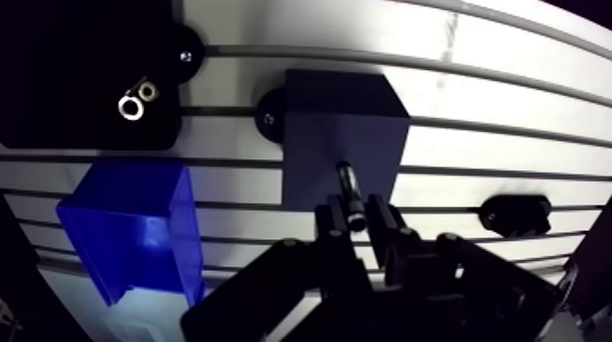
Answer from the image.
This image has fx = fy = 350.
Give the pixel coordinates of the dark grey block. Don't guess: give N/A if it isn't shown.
column 341, row 136
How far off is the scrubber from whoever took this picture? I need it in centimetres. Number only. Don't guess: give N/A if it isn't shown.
N/A
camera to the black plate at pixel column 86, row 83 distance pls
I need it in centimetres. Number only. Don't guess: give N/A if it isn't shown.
24.0
